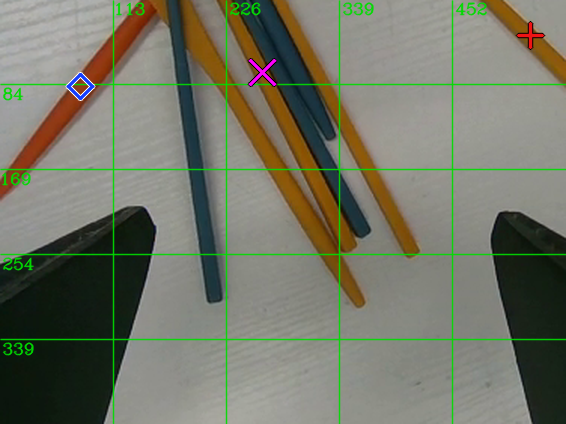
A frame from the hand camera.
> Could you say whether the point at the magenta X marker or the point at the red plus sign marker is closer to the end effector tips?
the point at the magenta X marker
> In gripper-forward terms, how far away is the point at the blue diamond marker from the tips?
approximately 8.8 cm
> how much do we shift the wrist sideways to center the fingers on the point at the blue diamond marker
left by 10.0 cm
